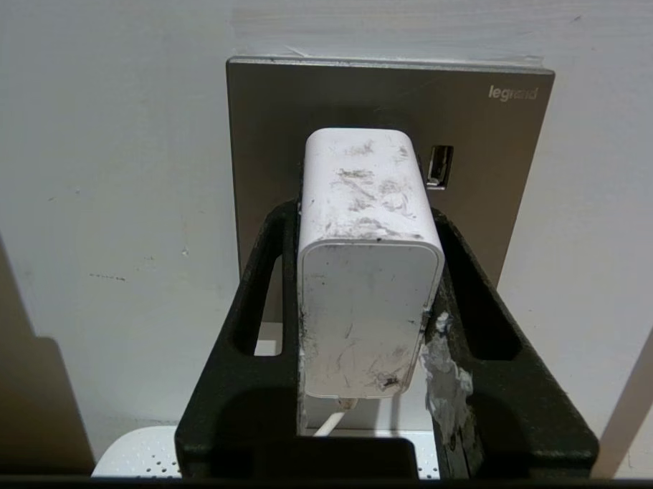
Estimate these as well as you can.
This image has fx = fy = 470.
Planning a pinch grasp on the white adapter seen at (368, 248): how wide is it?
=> 2.9 centimetres
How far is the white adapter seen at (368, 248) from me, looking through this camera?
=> 9.2 centimetres
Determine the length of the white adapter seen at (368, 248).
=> 7.0 centimetres
